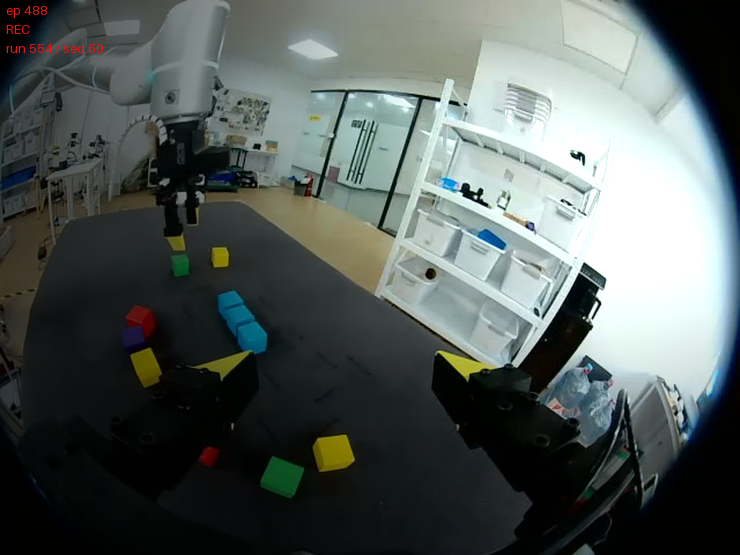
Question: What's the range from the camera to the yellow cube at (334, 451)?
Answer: 18.0 cm

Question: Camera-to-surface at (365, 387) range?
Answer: 29.6 cm

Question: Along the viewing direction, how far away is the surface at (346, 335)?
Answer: 38.1 cm

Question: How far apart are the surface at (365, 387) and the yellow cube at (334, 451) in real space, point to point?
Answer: 12.1 cm

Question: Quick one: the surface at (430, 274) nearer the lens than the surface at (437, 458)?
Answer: no

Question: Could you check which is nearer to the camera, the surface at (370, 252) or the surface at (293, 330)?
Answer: the surface at (293, 330)

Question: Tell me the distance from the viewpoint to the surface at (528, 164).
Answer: 131.6 cm

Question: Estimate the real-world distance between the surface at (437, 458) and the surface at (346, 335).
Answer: 23.4 cm

